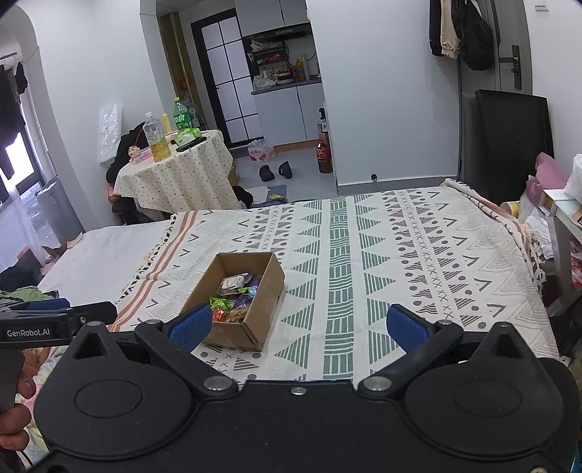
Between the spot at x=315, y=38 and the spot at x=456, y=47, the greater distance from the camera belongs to the spot at x=315, y=38.
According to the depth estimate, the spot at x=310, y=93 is 261 cm from the camera.
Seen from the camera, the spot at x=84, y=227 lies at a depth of 159 cm.
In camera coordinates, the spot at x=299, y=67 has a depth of 281 cm.
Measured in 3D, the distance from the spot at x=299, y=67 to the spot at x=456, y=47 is 225 cm.
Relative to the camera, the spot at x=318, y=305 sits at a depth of 58 cm.
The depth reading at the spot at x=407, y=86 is 144 cm.
